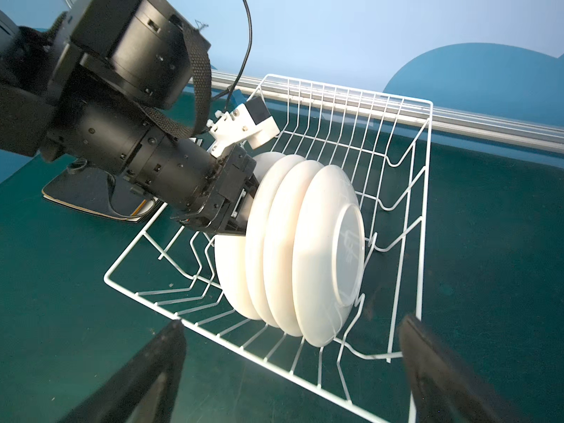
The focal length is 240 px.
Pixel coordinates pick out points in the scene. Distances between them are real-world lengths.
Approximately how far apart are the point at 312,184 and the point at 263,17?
42.8cm

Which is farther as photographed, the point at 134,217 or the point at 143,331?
the point at 134,217

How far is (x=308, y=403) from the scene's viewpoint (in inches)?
11.72

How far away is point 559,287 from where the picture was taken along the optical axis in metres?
0.340

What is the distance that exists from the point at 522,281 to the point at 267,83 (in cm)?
56.4

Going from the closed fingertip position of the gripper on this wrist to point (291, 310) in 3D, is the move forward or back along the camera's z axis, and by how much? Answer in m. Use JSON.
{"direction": "forward", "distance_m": 0.137}

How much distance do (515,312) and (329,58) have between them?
1.682ft

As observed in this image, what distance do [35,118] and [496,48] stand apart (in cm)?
59.9

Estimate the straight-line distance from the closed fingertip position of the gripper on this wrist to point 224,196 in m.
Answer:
0.125

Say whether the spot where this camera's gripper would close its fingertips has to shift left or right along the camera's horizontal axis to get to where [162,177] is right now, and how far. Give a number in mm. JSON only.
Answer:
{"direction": "left", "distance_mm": 95}

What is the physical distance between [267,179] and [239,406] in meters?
0.259

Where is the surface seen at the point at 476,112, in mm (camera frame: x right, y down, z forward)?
(372, -176, 429)

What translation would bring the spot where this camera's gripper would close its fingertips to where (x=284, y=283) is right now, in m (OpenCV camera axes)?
(0.002, 0.018, 0.127)

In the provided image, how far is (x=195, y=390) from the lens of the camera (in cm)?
31.3

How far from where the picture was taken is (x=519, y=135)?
41.3 cm

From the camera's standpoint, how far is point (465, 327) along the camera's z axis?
1.061 feet

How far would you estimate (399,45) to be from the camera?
420mm

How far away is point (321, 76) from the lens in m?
0.516

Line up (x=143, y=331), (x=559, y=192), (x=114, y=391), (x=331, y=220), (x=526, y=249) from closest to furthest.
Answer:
(x=114, y=391) → (x=331, y=220) → (x=143, y=331) → (x=526, y=249) → (x=559, y=192)

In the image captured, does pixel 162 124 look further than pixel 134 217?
No

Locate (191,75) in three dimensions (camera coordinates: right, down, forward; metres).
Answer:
(-0.068, -0.097, 0.174)

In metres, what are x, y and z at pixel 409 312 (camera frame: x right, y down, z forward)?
(0.180, 0.132, 0.339)

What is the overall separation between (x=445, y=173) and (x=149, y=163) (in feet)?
1.670

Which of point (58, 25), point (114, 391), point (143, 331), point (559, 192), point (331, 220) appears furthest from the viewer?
point (559, 192)

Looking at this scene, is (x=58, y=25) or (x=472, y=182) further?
(x=472, y=182)

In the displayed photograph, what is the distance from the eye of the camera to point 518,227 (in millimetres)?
391

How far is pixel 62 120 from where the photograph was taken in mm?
155
